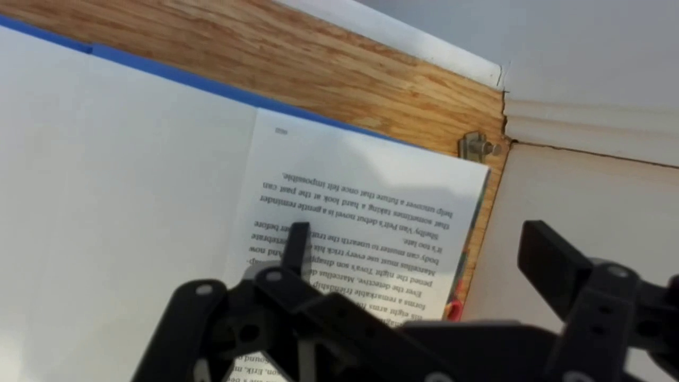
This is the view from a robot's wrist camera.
depth to the book at <133, 175> (inches) ... 6
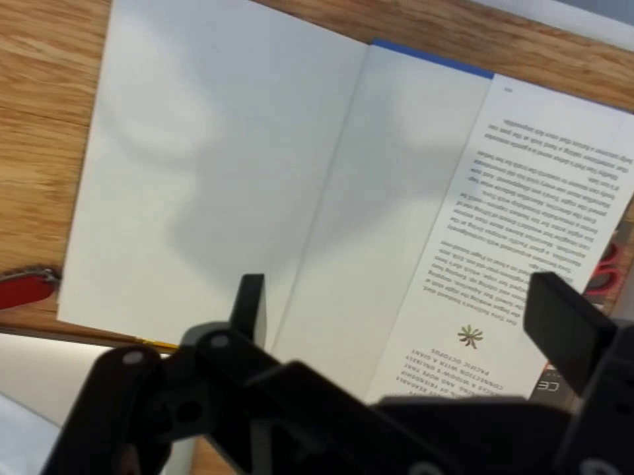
depth to the open book at <354, 211> (inches) ... 13
